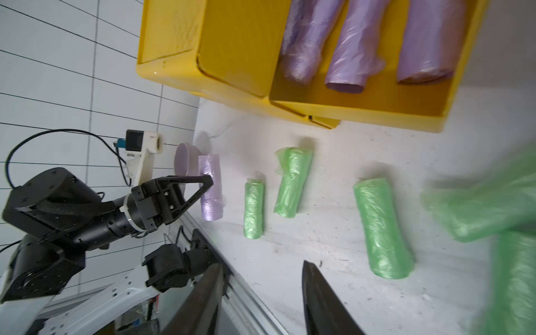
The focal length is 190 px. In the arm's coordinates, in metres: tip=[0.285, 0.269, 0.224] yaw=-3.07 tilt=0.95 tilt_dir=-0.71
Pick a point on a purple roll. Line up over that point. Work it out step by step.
Purple roll: pixel (209, 162)
Going straight down, the gripper lands at: (369, 231)
Error right in the picture: about -0.216 m
Error up in the picture: about 0.091 m
Picture right, in the arm's axes = (cos(yaw), sin(yaw)) = (cos(-3.07), sin(-3.07)) = (-0.997, -0.072)
Picture up, in the arm's axes = (-sin(yaw), cos(yaw)) = (0.072, -0.997)
Move = error right * picture right + error up * picture up = -0.216 * (-0.997, -0.072) + 0.091 * (0.072, -0.997) = (0.222, -0.075) m
Goal = tip + move = (0.285, 0.269) + (0.222, -0.075) = (0.507, 0.194) m
Length of the move = sqrt(0.222^2 + (-0.075)^2) = 0.234 m
Lined up to begin with (within 0.02 m)? 0.234 >= 0.02, so no
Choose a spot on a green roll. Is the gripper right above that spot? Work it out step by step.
Green roll: pixel (391, 263)
Going straight down, the gripper lands at: (369, 231)
Error right in the picture: about 0.019 m
Error up in the picture: about -0.028 m
Picture right, in the arm's axes = (cos(yaw), sin(yaw)) = (cos(-3.07), sin(-3.07)) = (-0.997, -0.072)
Picture up, in the arm's axes = (-sin(yaw), cos(yaw)) = (0.072, -0.997)
Move = error right * picture right + error up * picture up = 0.019 * (-0.997, -0.072) + (-0.028) * (0.072, -0.997) = (-0.021, 0.027) m
Goal = tip + move = (0.285, 0.269) + (-0.021, 0.027) = (0.264, 0.296) m
Length of the move = sqrt((-0.021)^2 + 0.027^2) = 0.034 m
Lined up (within 0.02 m)? 0.034 >= 0.02, so no
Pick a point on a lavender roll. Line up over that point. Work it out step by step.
Lavender roll: pixel (356, 63)
Going straight down, the gripper lands at: (369, 231)
Error right in the picture: about 0.022 m (measured parallel to the ground, though from here the point appears left of the landing spot)
Error up in the picture: about 0.146 m
Picture right, in the arm's axes = (cos(yaw), sin(yaw)) = (cos(-3.07), sin(-3.07)) = (-0.997, -0.072)
Picture up, in the arm's axes = (-sin(yaw), cos(yaw)) = (0.072, -0.997)
Move = error right * picture right + error up * picture up = 0.022 * (-0.997, -0.072) + 0.146 * (0.072, -0.997) = (-0.011, -0.147) m
Goal = tip + move = (0.285, 0.269) + (-0.011, -0.147) = (0.274, 0.122) m
Length of the move = sqrt((-0.011)^2 + (-0.147)^2) = 0.147 m
Lined up to begin with (within 0.02 m)? 0.147 >= 0.02, so no
